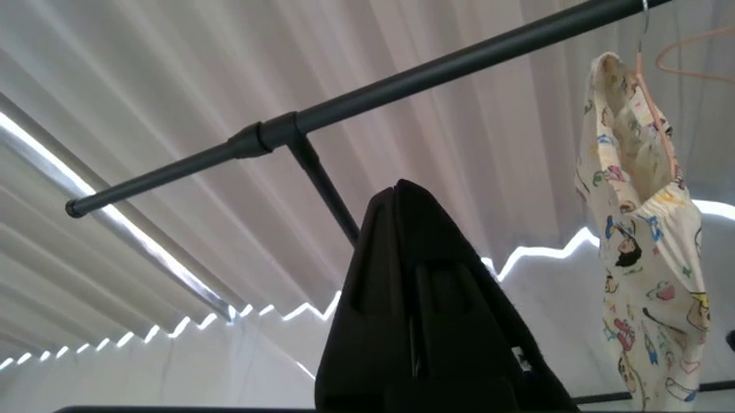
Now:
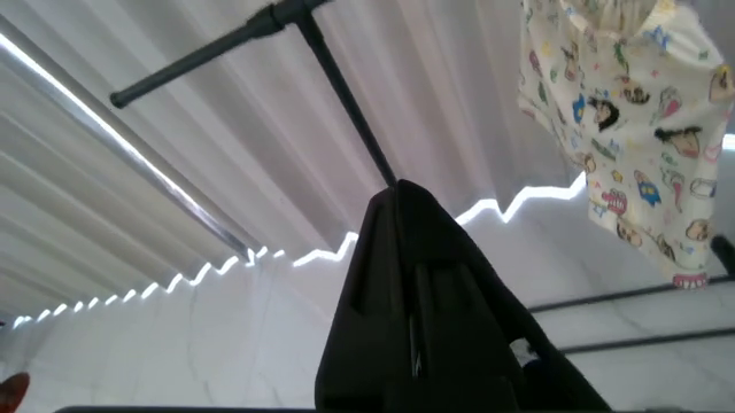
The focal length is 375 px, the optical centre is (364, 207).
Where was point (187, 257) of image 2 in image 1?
[165, 311]
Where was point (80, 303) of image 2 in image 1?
[48, 352]
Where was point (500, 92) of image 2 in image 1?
[494, 158]
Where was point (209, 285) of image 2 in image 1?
[188, 339]
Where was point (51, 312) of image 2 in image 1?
[14, 361]
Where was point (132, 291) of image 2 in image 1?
[107, 340]
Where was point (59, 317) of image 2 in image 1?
[23, 365]
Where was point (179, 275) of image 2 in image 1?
[156, 327]
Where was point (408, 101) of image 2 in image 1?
[400, 165]
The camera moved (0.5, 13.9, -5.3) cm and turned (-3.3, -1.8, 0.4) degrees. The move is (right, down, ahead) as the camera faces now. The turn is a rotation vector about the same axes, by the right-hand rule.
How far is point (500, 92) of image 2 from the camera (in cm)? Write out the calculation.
In image 1: (494, 158)
Lens distortion: small
With the camera's turn undone = (494, 158) rotated by (3.3, 1.8, -0.4) degrees = (508, 134)
Parallax in y = 134 - 92 = 42 px
Pixels from centre = 134 - 207 = -73 px
Depth = (focal length * move down - pixels from centre * move ahead) / parallax = (375 * 13.9 - (-73) * (-5.3)) / 42 = (5212.5 - 386.9) / 42 = 4825.6 / 42 = 114.9 cm
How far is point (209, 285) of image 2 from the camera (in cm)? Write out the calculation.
In image 1: (188, 339)
Lens distortion: small
With the camera's turn undone = (188, 339) rotated by (3.3, 1.8, -0.4) degrees = (206, 315)
Parallax in y = 315 - 285 = 30 px
Pixels from centre = 315 - 207 = 108 px
Depth = (focal length * move down - pixels from centre * move ahead) / parallax = (375 * 13.9 - 108 * (-5.3)) / 30 = (5212.5 - (-572.4)) / 30 = 5784.9 / 30 = 192.8 cm
